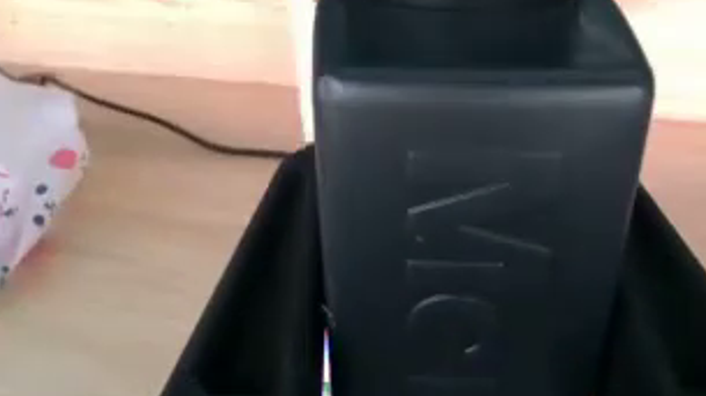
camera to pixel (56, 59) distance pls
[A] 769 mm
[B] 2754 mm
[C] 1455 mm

[A] 769 mm

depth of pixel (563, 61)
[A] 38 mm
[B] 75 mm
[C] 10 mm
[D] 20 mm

[B] 75 mm

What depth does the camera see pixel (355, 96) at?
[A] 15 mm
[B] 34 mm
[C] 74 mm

[C] 74 mm

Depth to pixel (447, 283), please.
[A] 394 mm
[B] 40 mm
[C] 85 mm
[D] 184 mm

[C] 85 mm

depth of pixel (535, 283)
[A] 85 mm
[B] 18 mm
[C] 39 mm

[A] 85 mm

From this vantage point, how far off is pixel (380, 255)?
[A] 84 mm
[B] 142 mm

[A] 84 mm

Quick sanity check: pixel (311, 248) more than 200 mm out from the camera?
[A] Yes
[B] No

[B] No

